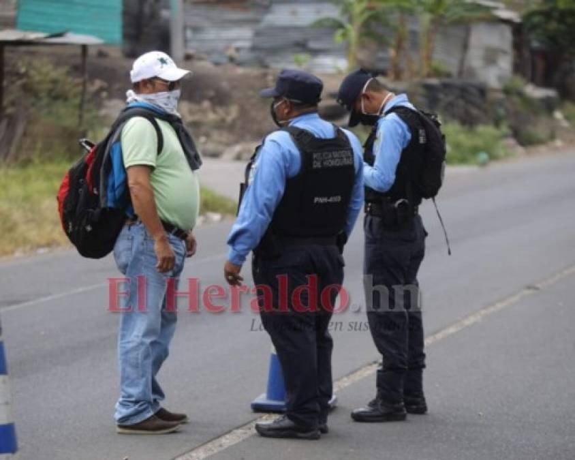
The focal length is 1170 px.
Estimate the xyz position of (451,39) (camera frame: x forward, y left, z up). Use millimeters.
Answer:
(35000, -4908, 5694)

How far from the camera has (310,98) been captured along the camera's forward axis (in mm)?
5848

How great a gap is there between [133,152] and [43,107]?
50.2 ft

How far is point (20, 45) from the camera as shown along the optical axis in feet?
66.7

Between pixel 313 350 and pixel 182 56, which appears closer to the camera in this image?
pixel 313 350

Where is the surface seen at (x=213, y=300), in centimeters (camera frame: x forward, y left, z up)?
(1035, 65, -62)

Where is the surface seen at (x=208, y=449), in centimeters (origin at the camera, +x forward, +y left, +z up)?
(578, 39, -108)

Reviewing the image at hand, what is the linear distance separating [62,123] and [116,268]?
7.60m

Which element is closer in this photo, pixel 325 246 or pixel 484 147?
pixel 325 246

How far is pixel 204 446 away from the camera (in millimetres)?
5828

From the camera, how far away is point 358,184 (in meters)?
6.07

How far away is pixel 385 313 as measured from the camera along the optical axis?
6.27 metres

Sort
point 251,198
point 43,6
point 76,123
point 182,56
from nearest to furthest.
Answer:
point 251,198, point 76,123, point 43,6, point 182,56

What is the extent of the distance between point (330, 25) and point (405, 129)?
2311cm

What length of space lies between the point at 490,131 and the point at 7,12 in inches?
467

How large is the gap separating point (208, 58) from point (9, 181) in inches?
639

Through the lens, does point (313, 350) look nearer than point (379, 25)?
Yes

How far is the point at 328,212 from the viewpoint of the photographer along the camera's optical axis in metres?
5.85

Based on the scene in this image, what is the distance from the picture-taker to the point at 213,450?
576 cm

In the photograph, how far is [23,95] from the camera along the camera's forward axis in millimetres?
20422

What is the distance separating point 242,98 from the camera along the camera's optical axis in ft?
85.3

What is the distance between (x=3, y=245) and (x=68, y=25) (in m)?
11.9

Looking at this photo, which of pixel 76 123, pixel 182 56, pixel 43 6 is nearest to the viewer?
pixel 76 123
